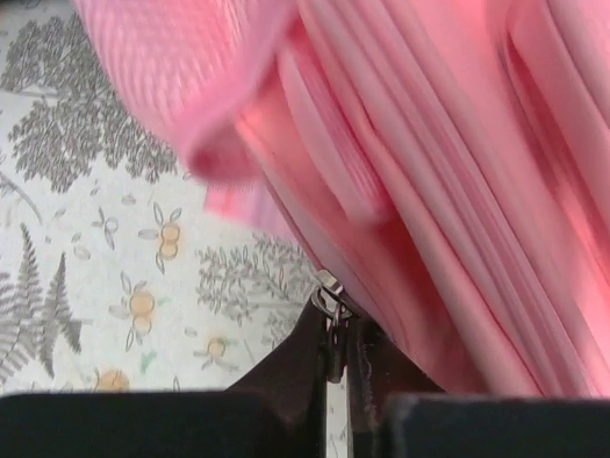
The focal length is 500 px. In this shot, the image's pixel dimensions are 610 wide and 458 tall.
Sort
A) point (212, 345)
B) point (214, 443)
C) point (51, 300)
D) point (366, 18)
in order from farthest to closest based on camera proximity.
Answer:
point (51, 300)
point (212, 345)
point (366, 18)
point (214, 443)

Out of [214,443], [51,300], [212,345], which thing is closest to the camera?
[214,443]

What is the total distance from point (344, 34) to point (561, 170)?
0.054m

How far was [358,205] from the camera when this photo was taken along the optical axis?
4.36 inches

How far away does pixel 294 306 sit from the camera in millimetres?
228

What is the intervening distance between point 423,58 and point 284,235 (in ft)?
0.465

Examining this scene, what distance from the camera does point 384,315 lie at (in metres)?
0.114

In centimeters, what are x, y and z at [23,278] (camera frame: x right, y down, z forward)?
(-14.1, 2.5, 26.3)

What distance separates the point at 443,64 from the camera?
99 millimetres

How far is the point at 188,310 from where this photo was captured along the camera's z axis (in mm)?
240

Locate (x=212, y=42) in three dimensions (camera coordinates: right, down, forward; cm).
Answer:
(-2.1, -4.3, 11.8)

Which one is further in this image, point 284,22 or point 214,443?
point 284,22

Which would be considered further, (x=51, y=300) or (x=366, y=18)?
(x=51, y=300)

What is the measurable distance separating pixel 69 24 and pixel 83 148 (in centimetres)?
6.5

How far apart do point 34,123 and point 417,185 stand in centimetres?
23.3

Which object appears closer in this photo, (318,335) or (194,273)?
(318,335)

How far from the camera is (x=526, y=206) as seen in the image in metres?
0.101

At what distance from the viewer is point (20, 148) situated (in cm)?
26.9

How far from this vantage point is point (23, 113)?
0.270 meters

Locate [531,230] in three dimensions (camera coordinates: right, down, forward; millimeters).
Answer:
(47, 0, 101)

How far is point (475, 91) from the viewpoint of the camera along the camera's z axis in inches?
3.95

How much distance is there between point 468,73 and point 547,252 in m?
0.041

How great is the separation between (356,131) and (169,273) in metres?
0.160
